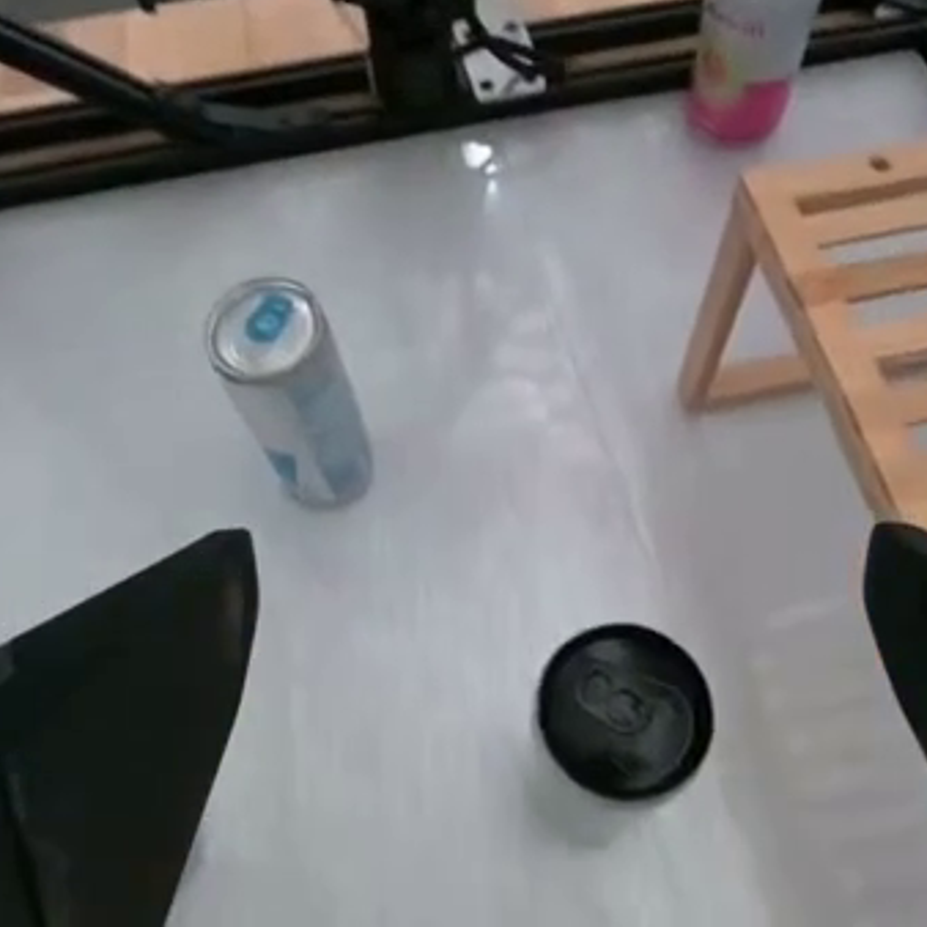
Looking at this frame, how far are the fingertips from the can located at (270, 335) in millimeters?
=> around 291 millimeters
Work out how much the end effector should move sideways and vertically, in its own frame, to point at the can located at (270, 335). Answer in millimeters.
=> 99 millimeters left, 37 millimeters down
